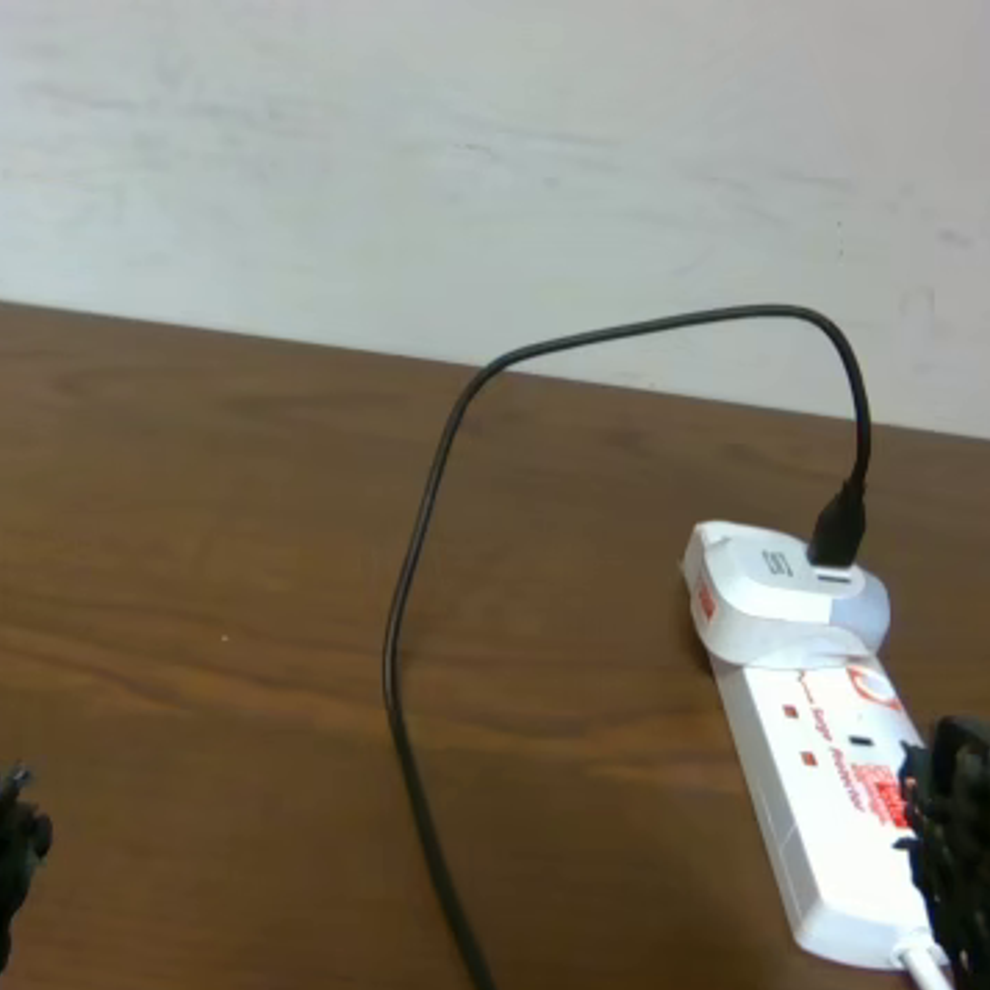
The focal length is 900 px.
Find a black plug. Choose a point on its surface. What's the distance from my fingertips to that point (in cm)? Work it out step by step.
Where the fingertips would meet: pixel (436, 825), depth ≈ 9.5 cm
Black plug: pixel (838, 536), depth ≈ 34.5 cm
Forward = object depth - fingertip depth = 34.5 - 9.5 = 25.0 cm
Right of the fingertips ≈ 15.4 cm
Down from the fingertips ≈ -1.9 cm
Distance = √(forward² + right² + down²) = √(25.0² + 15.4² + (-1.9)²) = 29.4 cm
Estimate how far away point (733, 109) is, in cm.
53.0
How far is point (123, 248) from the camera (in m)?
0.595
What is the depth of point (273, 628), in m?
0.367
